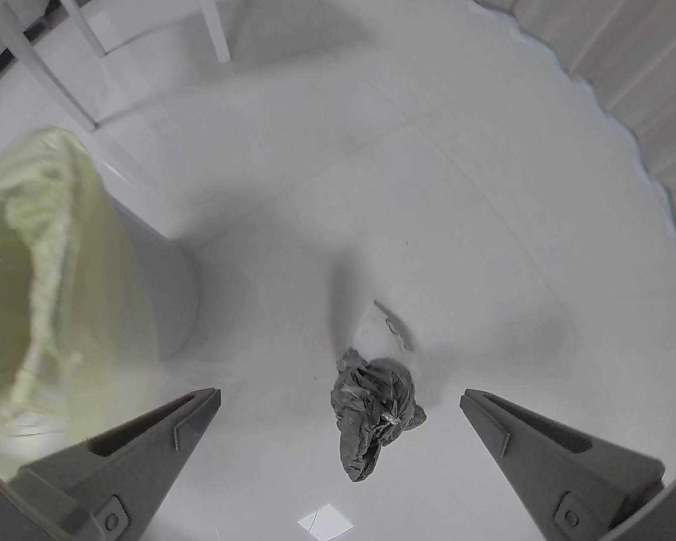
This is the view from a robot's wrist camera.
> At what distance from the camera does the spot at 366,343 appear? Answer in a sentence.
It's roughly 22.7 cm from the lens.
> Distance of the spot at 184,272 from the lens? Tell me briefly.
23.9 cm from the camera.
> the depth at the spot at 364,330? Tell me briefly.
23.5 cm or so.
